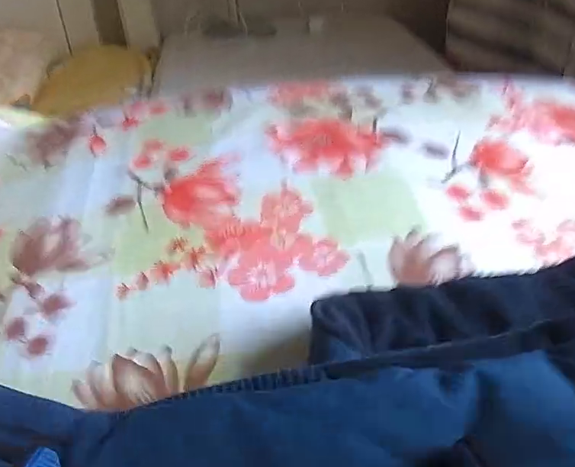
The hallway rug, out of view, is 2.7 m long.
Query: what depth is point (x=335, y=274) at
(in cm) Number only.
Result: 22.9
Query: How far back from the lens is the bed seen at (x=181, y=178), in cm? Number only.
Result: 29.2
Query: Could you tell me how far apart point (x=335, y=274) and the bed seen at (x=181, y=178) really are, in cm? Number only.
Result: 12.2
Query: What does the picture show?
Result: A dark blue garment lies in the foreground on a pale floral cloth, with a blurry room behind.
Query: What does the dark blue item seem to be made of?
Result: Woven fabric
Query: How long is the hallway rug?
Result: The hallway rug is 2.7 m long.
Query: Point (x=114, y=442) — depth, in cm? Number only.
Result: 13.4
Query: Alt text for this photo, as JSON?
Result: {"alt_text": "Dark blue clothing lying on a pale sheet printed with red and brown flowers"}
